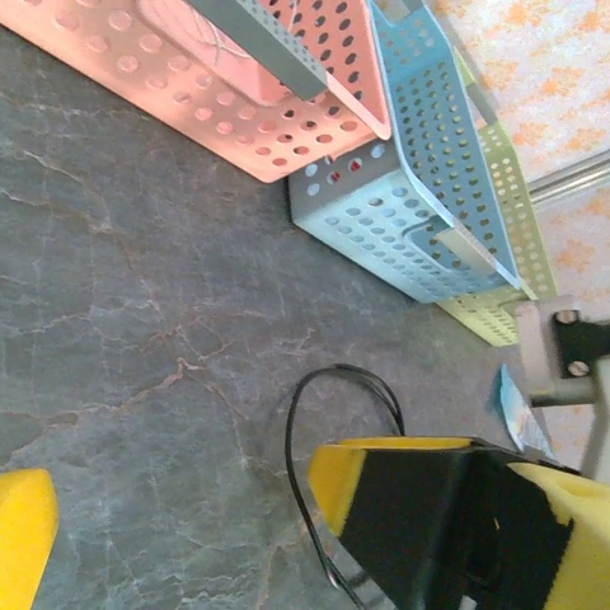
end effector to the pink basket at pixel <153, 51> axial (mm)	160
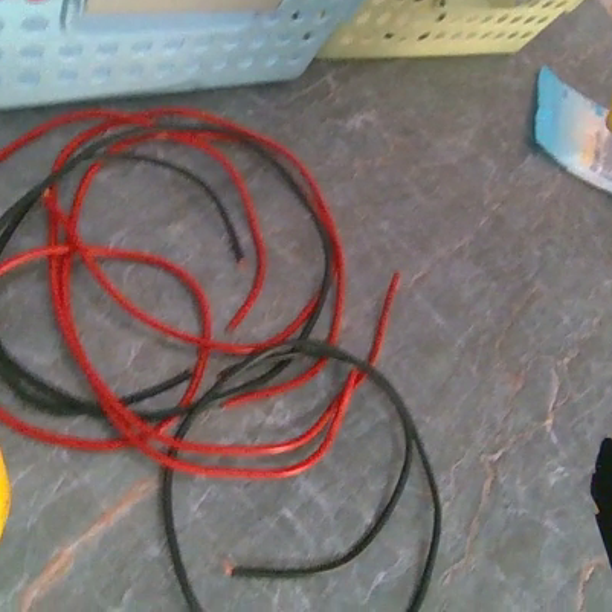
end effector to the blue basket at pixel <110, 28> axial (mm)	167
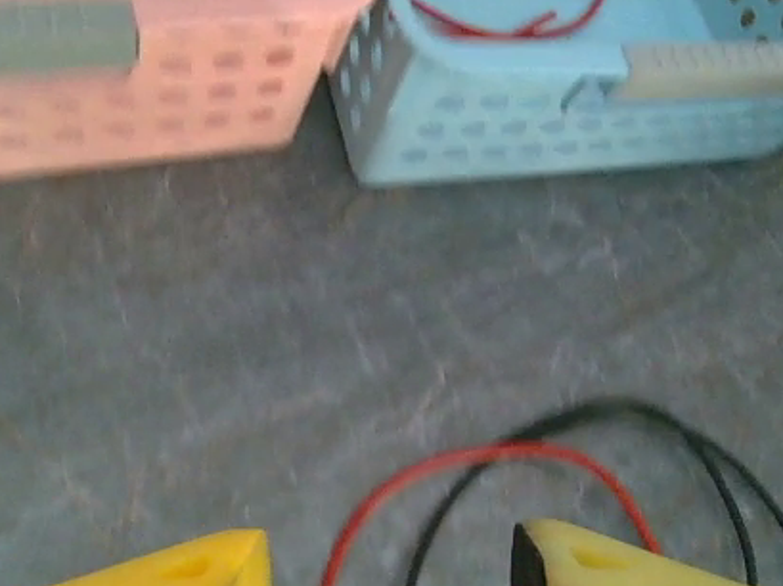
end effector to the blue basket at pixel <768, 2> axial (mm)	273
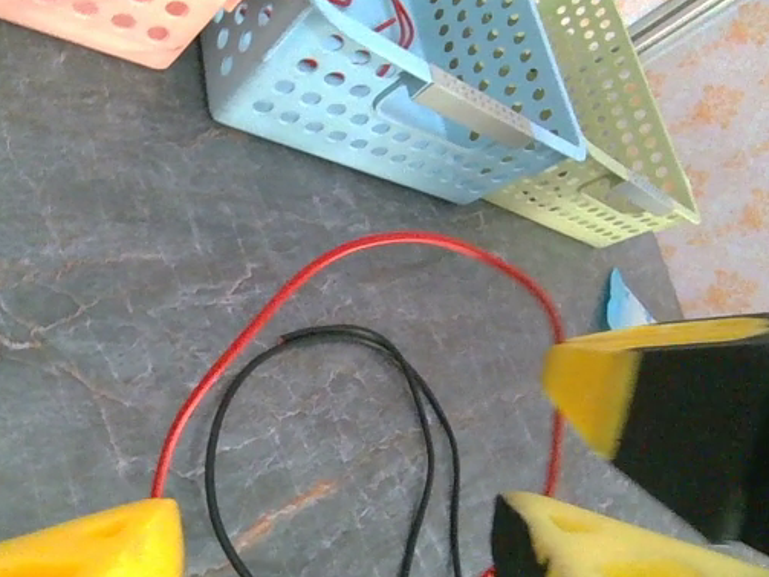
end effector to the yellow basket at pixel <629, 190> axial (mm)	324
